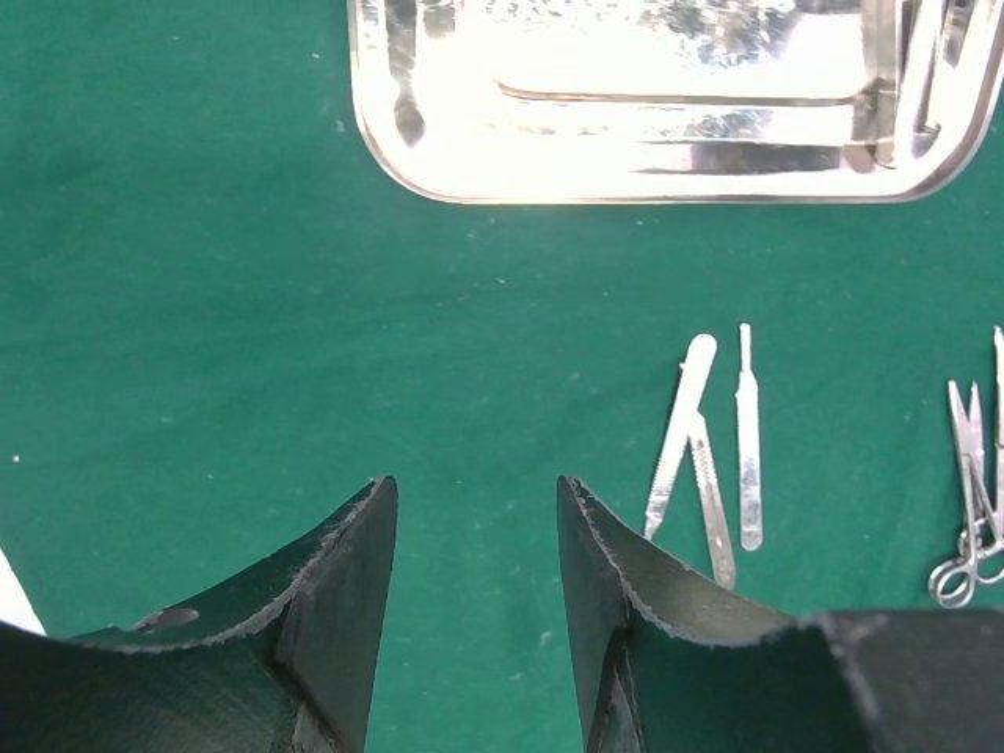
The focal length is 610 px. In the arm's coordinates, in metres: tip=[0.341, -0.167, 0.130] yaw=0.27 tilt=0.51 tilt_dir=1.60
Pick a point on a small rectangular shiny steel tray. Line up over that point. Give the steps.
Small rectangular shiny steel tray: pixel (493, 101)
Spot straight below the gripper: (453, 347)
Gap right in the picture ≈ 0.016 m
Gap up in the picture ≈ 0.093 m
Picture right, in the arm's axes = (cos(yaw), sin(yaw)) = (cos(0.27), sin(0.27)) = (0.964, 0.267)
Picture up, in the arm's axes = (-sin(yaw), cos(yaw)) = (-0.267, 0.964)
Move = gap right × picture right + gap up × picture up = 0.016 × (0.964, 0.267) + 0.093 × (-0.267, 0.964) = (-0.009, 0.094) m
Goal = tip + move = (0.341, -0.167) + (-0.009, 0.094) = (0.332, -0.073) m
Length of the move = √((-0.009)² + 0.094²) = 0.094 m
Lined up before moving (within 0.02 m)? 0.094 ≥ 0.02, so no
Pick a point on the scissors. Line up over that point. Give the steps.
Scissors: pixel (953, 581)
Spot straight below the gripper: (453, 347)
Gap right in the picture ≈ 0.283 m
Gap up in the picture ≈ -0.149 m
Picture right, in the arm's axes = (cos(yaw), sin(yaw)) = (cos(0.27), sin(0.27)) = (0.964, 0.267)
Picture up, in the arm's axes = (-sin(yaw), cos(yaw)) = (-0.267, 0.964)
Move = gap right × picture right + gap up × picture up = 0.283 × (0.964, 0.267) + (-0.149) × (-0.267, 0.964) = (0.313, -0.068) m
Goal = tip + move = (0.341, -0.167) + (0.313, -0.068) = (0.654, -0.235) m
Length of the move = √(0.313² + (-0.068)²) = 0.320 m
Lined up before moving (within 0.02 m)? 0.320 ≥ 0.02, so no
